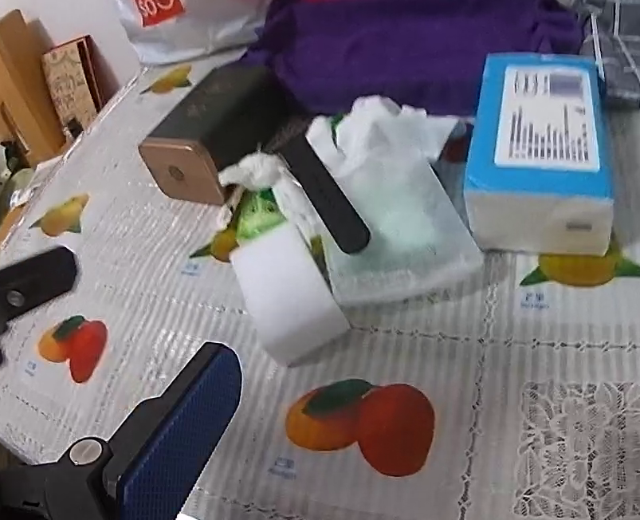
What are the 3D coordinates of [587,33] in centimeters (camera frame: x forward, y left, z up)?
(38.3, -24.9, 21.8)

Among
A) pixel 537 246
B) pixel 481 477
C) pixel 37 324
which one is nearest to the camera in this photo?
pixel 481 477

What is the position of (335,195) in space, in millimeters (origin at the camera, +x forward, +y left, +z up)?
(317, -10, 42)

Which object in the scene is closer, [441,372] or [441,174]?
[441,372]

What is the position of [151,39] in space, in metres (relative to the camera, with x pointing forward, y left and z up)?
(0.631, 0.260, 0.300)

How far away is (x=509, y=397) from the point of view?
0.243 m

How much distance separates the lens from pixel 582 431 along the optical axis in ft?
0.708

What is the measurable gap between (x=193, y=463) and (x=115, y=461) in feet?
0.066

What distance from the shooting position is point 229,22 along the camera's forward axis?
1.923 feet

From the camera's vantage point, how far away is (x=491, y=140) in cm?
28.8

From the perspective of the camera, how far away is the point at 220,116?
15.39 inches

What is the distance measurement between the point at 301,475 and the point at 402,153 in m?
0.215

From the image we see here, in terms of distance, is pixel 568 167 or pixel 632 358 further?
pixel 568 167

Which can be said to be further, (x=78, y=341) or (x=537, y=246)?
(x=78, y=341)

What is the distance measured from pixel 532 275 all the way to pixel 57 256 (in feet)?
0.850

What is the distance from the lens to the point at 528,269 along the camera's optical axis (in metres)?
0.287

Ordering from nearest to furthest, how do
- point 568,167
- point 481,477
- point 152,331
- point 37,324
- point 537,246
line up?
point 481,477 < point 568,167 < point 537,246 < point 152,331 < point 37,324

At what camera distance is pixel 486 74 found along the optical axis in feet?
1.100

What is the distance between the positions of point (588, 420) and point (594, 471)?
0.029 meters

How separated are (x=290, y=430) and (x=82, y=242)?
11.76 inches

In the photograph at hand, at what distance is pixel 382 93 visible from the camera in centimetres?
41.2

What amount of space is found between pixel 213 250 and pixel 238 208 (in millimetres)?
41

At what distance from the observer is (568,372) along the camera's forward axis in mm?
238
